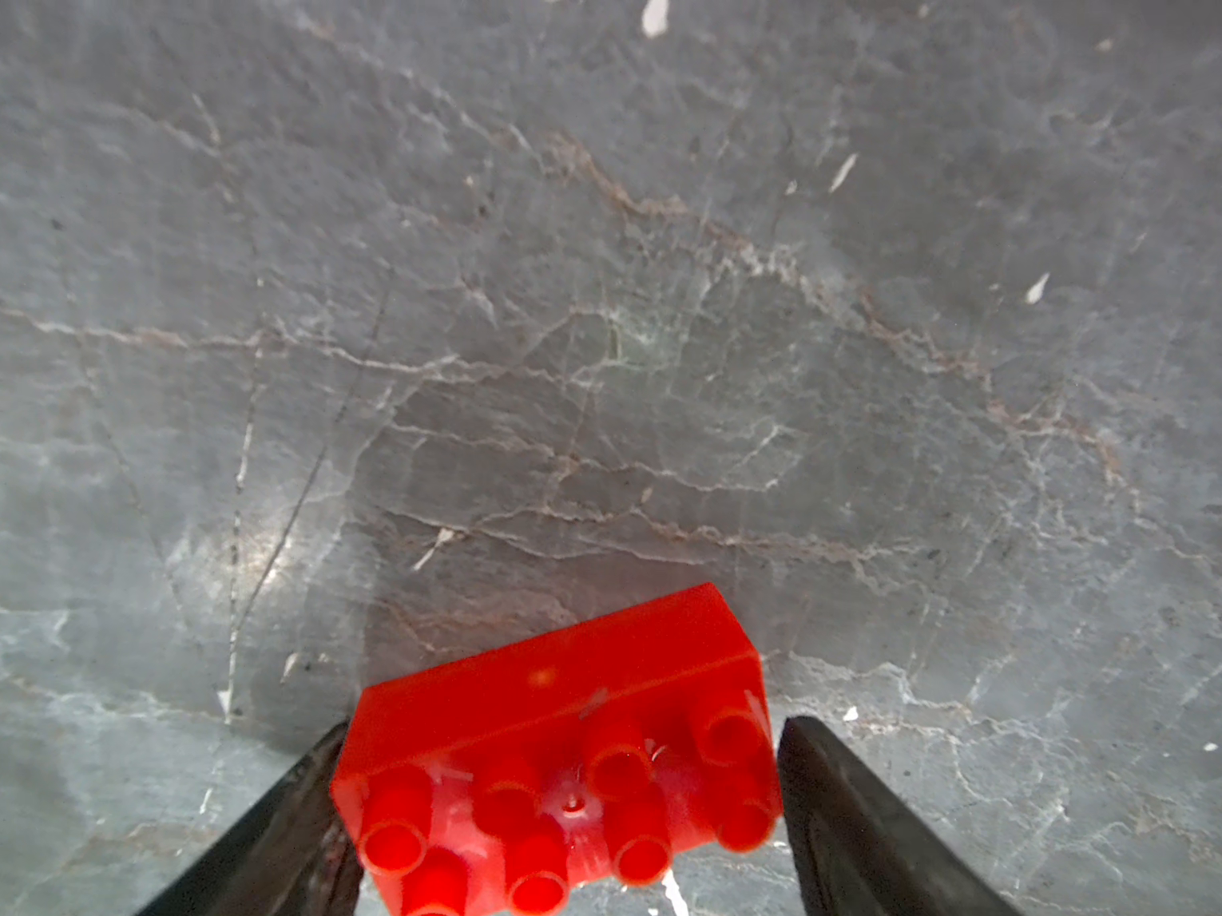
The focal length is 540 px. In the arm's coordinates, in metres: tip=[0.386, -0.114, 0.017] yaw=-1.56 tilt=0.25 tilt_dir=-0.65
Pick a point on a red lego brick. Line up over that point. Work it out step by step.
Red lego brick: at (551, 689)
Going straight down, the gripper lands at: (578, 766)
Gap right in the image ≈ -0.006 m
Gap up in the image ≈ 0.023 m
Image right, in the arm's axes = (cos(yaw), sin(yaw)) = (cos(-1.56), sin(-1.56)) = (0.011, -1.000)
Image up, in the arm's axes = (-sin(yaw), cos(yaw)) = (1.000, 0.011)
Move = gap right × image right + gap up × image up = -0.006 × (0.011, -1.000) + 0.023 × (1.000, 0.011) = (0.023, 0.006) m
New position = tip + move = (0.386, -0.114) + (0.023, 0.006) = (0.409, -0.108) m
Length of the move = √(0.023² + 0.006²) = 0.024 m
Lined up before moving (within 0.02 m)? 0.024 ≥ 0.02, so no
